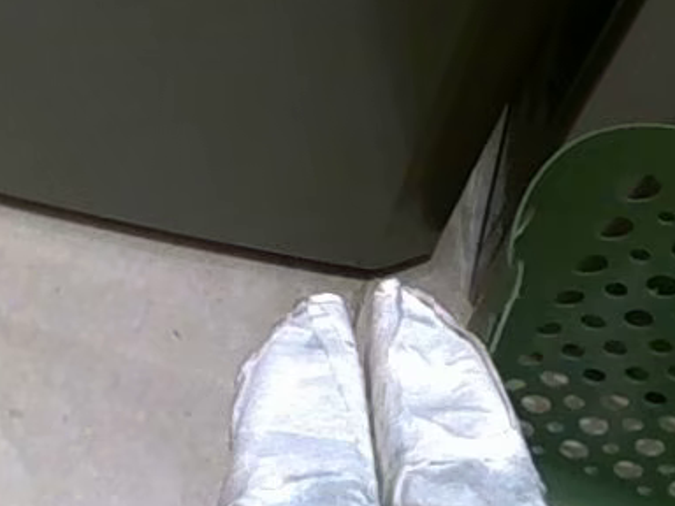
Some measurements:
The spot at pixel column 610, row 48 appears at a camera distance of 0.601 meters.
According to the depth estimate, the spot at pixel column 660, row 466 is 0.700 meters from the camera.
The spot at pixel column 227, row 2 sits 0.602 meters from the camera.
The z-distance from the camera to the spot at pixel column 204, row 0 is 0.601 meters.
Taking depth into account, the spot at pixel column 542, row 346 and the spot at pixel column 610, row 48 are 0.164 meters apart.
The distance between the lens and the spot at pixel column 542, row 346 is 0.644 meters.
